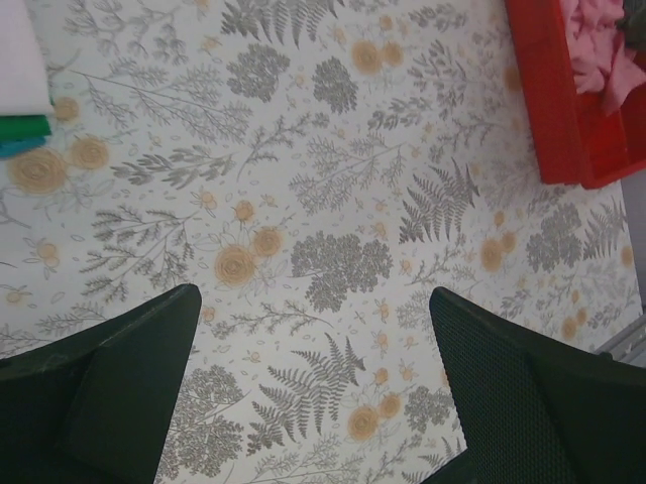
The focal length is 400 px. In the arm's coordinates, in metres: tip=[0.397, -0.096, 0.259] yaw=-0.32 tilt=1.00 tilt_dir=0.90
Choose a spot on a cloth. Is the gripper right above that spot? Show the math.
Cloth: at (23, 75)
Where the gripper would land: (188, 272)
Offset right in the picture ≈ -0.123 m
Offset up in the picture ≈ 0.139 m
Picture right, in the arm's axes = (cos(yaw), sin(yaw)) = (cos(-0.32), sin(-0.32)) = (0.949, -0.315)
Picture up, in the arm's axes = (-sin(yaw), cos(yaw)) = (0.315, 0.949)
Move = offset right × picture right + offset up × picture up = -0.123 × (0.949, -0.315) + 0.139 × (0.315, 0.949) = (-0.073, 0.171) m
Target = tip + move = (0.397, -0.096) + (-0.073, 0.171) = (0.324, 0.075) m
Distance to move = √((-0.073)² + 0.171²) = 0.186 m
Lined up (within 0.02 m)? 0.186 ≥ 0.02, so no
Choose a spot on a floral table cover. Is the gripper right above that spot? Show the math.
Floral table cover: at (319, 161)
Where the gripper would land: (188, 272)
Offset right in the picture ≈ 0.136 m
Offset up in the picture ≈ 0.120 m
Picture right, in the arm's axes = (cos(yaw), sin(yaw)) = (cos(-0.32), sin(-0.32)) = (0.949, -0.315)
Picture up, in the arm's axes = (-sin(yaw), cos(yaw)) = (0.315, 0.949)
Move = offset right × picture right + offset up × picture up = 0.136 × (0.949, -0.315) + 0.120 × (0.315, 0.949) = (0.167, 0.071) m
Target = tip + move = (0.397, -0.096) + (0.167, 0.071) = (0.564, -0.025) m
Distance to move = √(0.167² + 0.071²) = 0.181 m
Lined up (within 0.02 m)? 0.181 ≥ 0.02, so no
